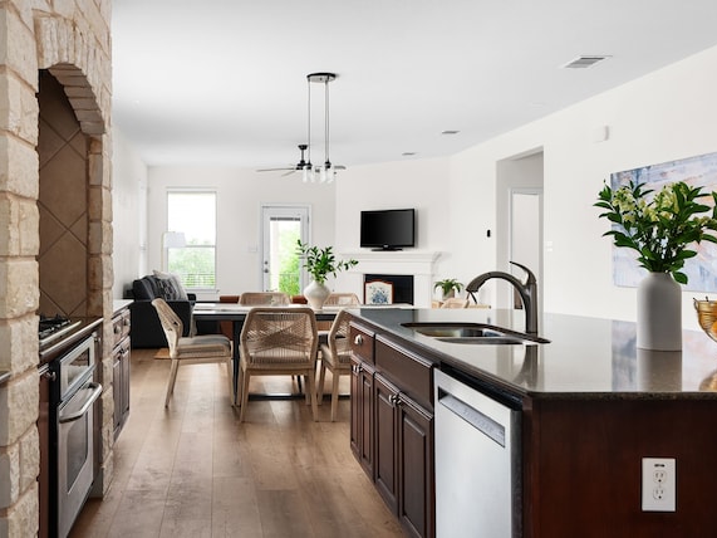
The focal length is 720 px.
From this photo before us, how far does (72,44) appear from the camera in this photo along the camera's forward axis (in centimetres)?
263

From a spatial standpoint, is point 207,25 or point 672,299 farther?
point 207,25

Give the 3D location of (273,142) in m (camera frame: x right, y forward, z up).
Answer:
(-1.13, 9.56, 1.68)

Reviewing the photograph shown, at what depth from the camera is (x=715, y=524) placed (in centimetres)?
157

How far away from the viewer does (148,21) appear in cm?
463

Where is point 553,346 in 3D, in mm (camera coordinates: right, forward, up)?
(602, 2249, -239)

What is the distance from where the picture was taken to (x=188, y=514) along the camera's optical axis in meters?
3.13

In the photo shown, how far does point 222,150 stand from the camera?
10.3m

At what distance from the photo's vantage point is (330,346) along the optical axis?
5.08 m

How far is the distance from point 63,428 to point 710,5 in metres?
4.34

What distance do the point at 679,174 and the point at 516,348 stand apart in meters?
4.20

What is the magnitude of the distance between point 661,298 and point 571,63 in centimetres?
411

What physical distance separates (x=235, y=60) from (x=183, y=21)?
973mm

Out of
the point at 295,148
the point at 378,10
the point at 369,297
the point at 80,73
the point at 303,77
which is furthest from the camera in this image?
the point at 369,297

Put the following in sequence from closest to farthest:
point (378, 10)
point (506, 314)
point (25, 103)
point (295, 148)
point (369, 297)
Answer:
1. point (25, 103)
2. point (506, 314)
3. point (378, 10)
4. point (295, 148)
5. point (369, 297)

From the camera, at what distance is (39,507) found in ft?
7.49

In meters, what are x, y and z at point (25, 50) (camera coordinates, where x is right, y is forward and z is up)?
(-0.95, 2.03, 0.62)

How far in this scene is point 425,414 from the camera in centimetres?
233

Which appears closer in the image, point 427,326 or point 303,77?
point 427,326

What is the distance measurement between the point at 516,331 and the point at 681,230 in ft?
2.65

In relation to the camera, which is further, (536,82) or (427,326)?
(536,82)

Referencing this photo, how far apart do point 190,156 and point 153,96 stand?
13.8ft

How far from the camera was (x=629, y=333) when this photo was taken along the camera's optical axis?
2.62 metres
